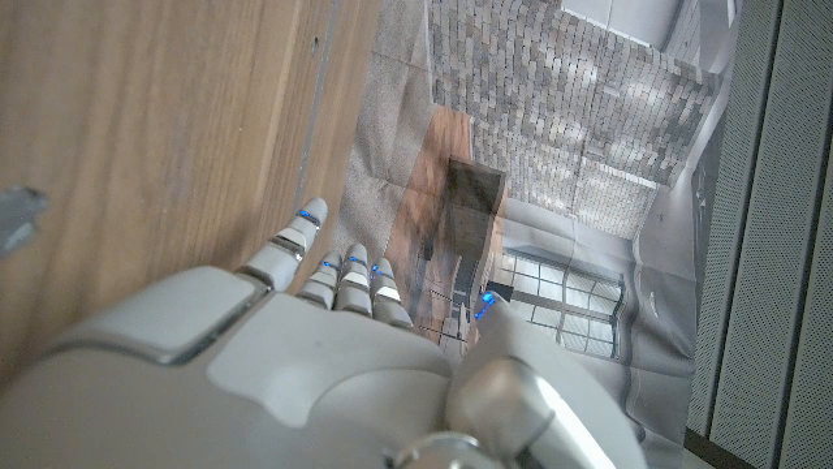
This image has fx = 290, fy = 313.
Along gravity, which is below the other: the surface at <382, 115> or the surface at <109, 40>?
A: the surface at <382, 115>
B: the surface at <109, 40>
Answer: B
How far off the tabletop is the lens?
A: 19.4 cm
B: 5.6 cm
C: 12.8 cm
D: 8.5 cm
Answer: D
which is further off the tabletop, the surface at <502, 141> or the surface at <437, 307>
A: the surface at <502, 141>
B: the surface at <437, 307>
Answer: A
